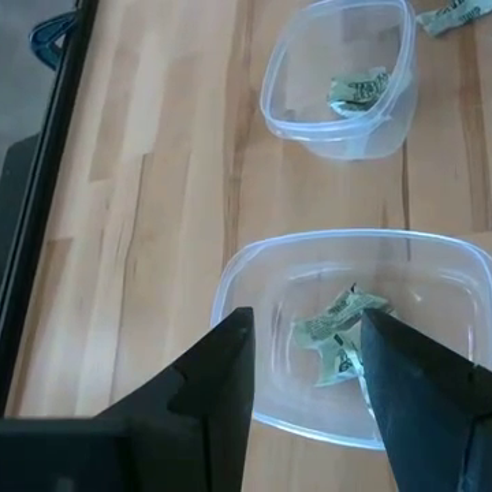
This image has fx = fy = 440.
What's the distance between the gripper's fingertips and the green wrapper at (336, 332)? In centimeters, please. Roughly is fine. Just the number. 13
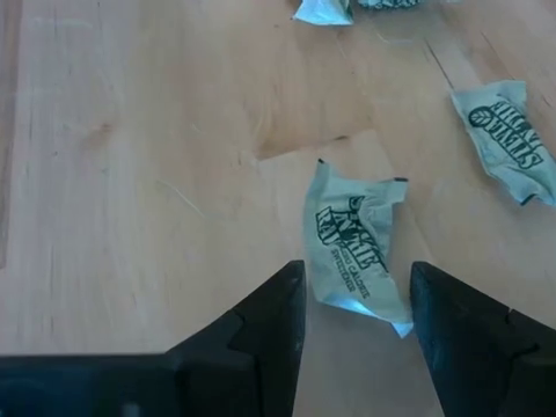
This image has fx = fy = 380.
What's the distance between the gripper's fingertips and the pale-green packet? In centimeters, please. Roughly is fine. Just the number. 1
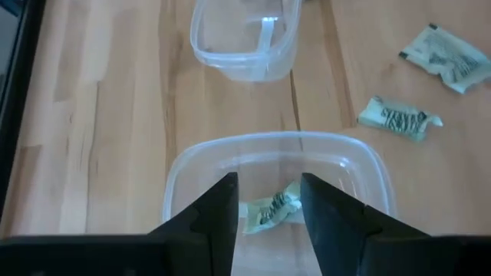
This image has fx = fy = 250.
What's the distance between the gripper's fingertips and the larger container at (277, 156)? In centimeters, please. Roughly is fine. Just the number. 10
